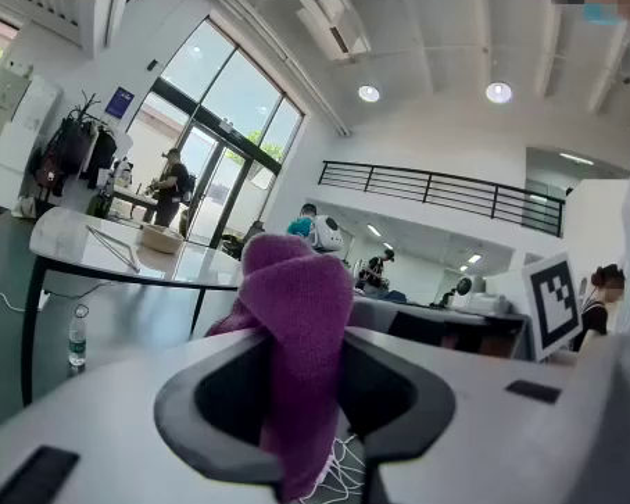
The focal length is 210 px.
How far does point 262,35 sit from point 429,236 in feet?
19.959

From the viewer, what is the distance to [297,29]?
338.8 centimetres

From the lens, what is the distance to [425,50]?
10.635 feet

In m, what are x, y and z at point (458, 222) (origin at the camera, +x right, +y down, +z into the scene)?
(3.140, -0.560, 4.093)

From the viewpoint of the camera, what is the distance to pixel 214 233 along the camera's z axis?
14.577 feet

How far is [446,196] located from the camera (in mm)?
4302

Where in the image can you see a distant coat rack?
[82,146]

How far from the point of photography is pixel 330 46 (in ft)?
10.603

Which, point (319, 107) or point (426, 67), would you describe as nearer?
point (426, 67)

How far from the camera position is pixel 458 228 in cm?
407.2

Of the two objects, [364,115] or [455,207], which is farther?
[364,115]

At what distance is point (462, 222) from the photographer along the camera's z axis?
405.1cm

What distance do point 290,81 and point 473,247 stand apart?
19.726 feet

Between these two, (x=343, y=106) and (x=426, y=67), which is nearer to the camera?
(x=426, y=67)

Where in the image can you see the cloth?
[301, 321]

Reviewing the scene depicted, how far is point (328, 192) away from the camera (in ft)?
19.111

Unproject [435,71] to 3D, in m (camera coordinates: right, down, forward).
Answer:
(3.175, -4.430, 3.778)

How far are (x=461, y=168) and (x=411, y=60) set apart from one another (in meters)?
2.915

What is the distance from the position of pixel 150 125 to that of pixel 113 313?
3.284 meters
